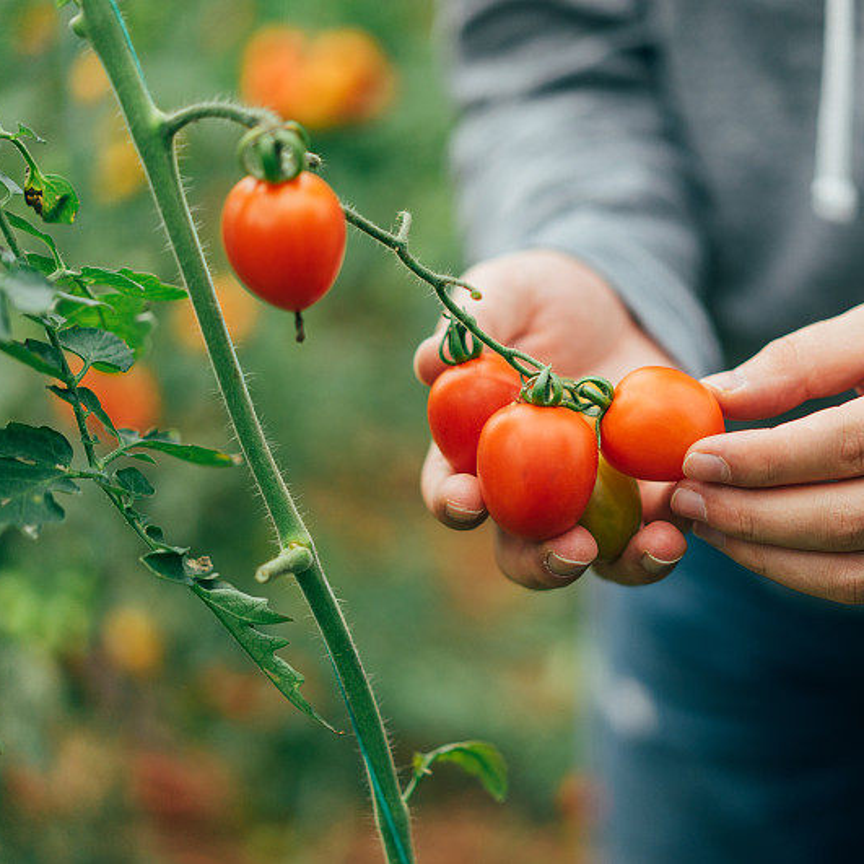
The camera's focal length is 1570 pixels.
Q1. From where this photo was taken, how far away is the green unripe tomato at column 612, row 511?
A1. Looks like 61.6 cm.

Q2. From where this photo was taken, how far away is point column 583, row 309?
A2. Looks like 72.5 cm.

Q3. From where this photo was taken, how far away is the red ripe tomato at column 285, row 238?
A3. Looks like 50.4 cm.

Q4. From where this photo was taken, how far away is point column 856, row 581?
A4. Looks like 60.3 cm.

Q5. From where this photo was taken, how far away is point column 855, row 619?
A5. Looks like 96.7 cm.

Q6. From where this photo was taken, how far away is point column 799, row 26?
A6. Looks like 87.2 cm.

